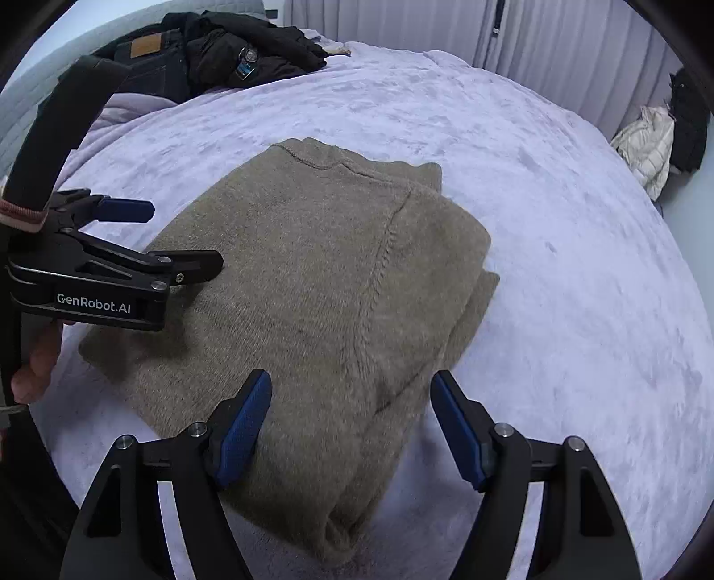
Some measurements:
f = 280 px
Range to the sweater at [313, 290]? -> Maybe 14.9 cm.
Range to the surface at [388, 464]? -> Maybe 11.3 cm.
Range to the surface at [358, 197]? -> Maybe 19.3 cm.
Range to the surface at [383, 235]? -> Maybe 17.1 cm.
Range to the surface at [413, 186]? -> Maybe 19.8 cm.
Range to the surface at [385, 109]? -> Maybe 36.4 cm.
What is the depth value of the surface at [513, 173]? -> Estimated at 27.3 cm.
